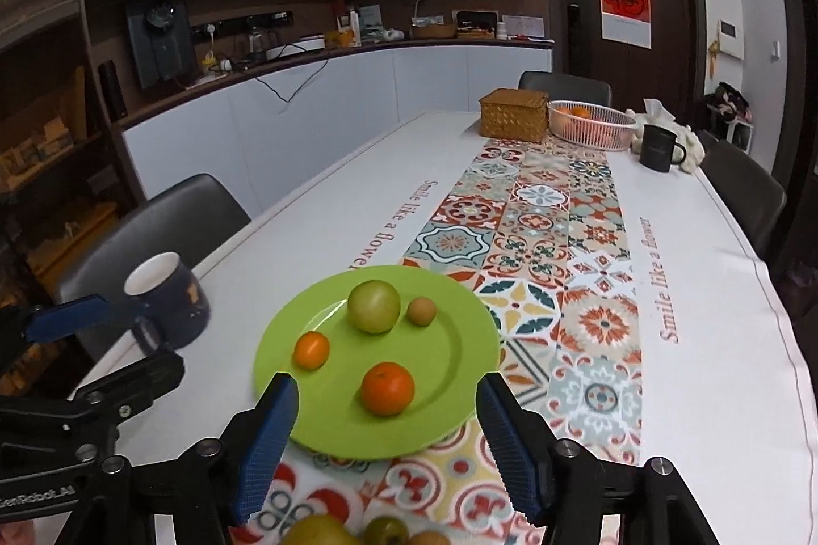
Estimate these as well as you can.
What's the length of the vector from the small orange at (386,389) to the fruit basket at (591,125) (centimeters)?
78.2
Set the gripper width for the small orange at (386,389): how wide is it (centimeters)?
4.1
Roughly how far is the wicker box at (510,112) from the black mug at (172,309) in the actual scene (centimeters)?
79.1
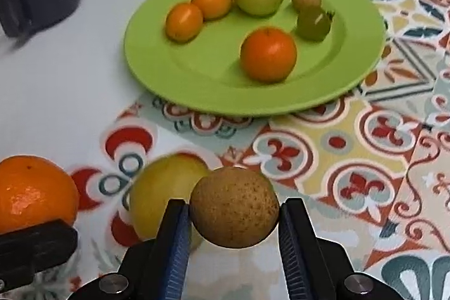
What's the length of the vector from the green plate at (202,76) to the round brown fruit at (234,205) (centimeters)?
19.8
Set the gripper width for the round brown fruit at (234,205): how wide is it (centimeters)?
2.6
